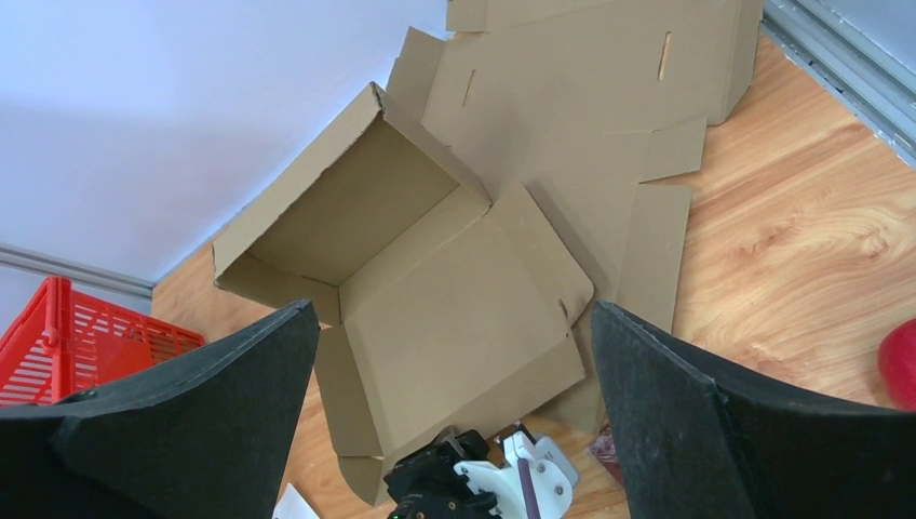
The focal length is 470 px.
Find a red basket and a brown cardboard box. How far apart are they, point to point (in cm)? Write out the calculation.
Red basket: at (78, 343), depth ≈ 59.4 cm
Brown cardboard box: at (443, 280), depth ≈ 55.4 cm
Gap in the image plane ≈ 48.2 cm
Depth gap = 59.4 − 55.4 = 4.0 cm
Total distance = √(gap in the image plane² + depth gap²) = √(48.2² + 4.0²) = 48.4 cm
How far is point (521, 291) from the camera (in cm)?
49.1
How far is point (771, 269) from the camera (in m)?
0.37
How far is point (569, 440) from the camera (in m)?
0.42
